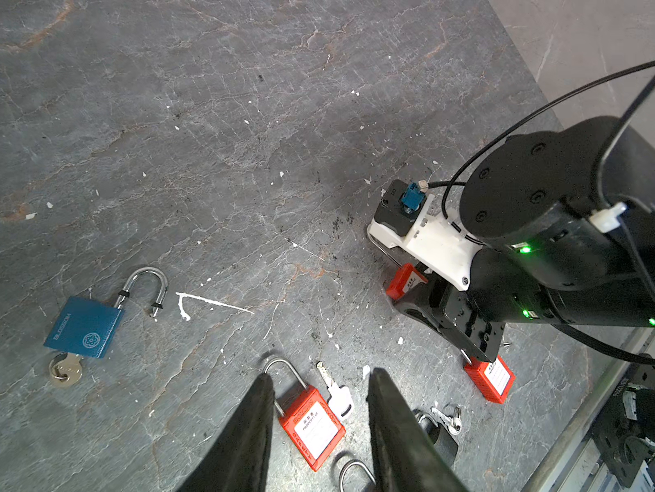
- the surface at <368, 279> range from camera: 32cm
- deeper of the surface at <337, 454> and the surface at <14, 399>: the surface at <337, 454>
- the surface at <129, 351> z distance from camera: 22cm
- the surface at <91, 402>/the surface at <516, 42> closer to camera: the surface at <91, 402>
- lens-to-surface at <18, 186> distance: 22cm
